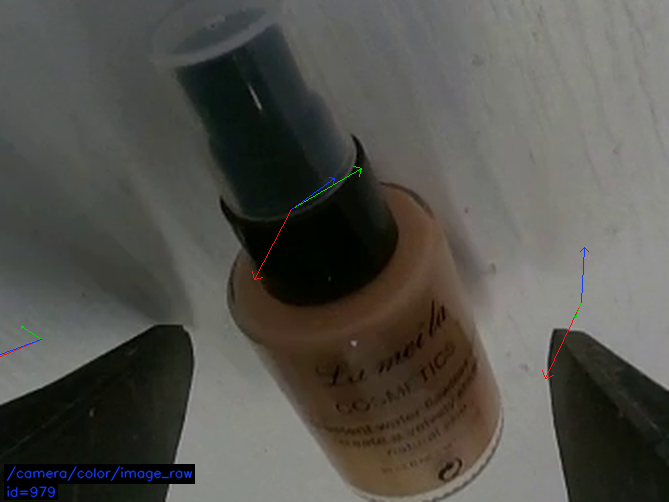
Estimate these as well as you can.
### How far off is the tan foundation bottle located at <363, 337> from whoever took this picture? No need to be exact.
The tan foundation bottle located at <363, 337> appears at a camera distance of 4 in.

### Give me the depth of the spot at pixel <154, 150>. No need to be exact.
From the look of it, the spot at pixel <154, 150> is 5 in from the camera.

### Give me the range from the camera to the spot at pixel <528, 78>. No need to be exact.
The distance between the lens and the spot at pixel <528, 78> is 5 in.

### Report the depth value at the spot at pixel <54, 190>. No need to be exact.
Seen from the camera, the spot at pixel <54, 190> lies at a depth of 5 in.

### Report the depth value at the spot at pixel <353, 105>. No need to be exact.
The camera is separated from the spot at pixel <353, 105> by 5 in.

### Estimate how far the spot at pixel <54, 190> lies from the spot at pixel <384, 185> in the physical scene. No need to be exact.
A string stretched from the spot at pixel <384, 185> to the spot at pixel <54, 190> would measure 2 in.

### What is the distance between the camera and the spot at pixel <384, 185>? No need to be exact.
In this image, the depth of the spot at pixel <384, 185> is roughly 5 in.

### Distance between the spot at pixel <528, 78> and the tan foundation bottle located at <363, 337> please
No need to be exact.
The direct distance between the spot at pixel <528, 78> and the tan foundation bottle located at <363, 337> works out to 2 in.

